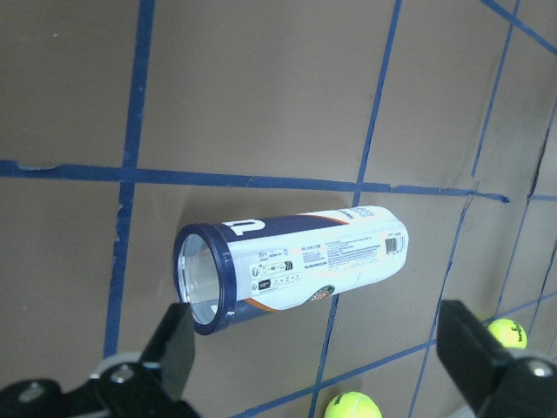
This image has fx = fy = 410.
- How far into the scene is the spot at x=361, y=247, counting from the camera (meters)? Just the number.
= 0.341
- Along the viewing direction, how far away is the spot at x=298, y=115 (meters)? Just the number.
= 0.354
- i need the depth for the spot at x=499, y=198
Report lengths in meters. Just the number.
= 0.656
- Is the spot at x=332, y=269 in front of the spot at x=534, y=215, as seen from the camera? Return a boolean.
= True
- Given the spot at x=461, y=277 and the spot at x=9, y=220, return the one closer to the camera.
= spot at x=9, y=220
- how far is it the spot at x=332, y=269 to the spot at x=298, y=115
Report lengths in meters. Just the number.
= 0.136
